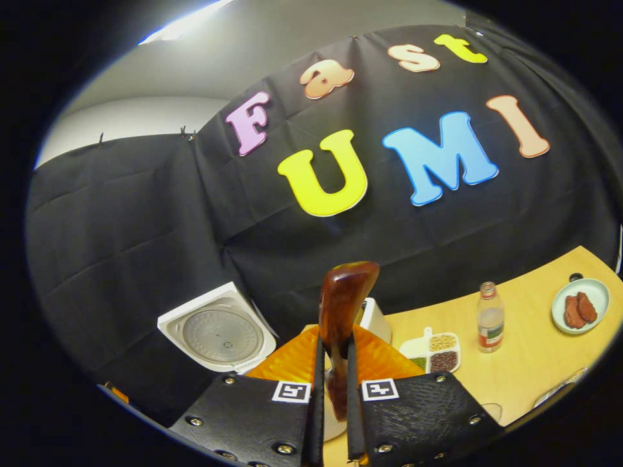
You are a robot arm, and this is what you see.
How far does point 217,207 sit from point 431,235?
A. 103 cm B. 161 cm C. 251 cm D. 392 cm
A
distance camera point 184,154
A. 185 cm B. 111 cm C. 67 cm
B
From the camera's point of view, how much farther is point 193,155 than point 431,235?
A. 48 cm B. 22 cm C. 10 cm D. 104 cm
A
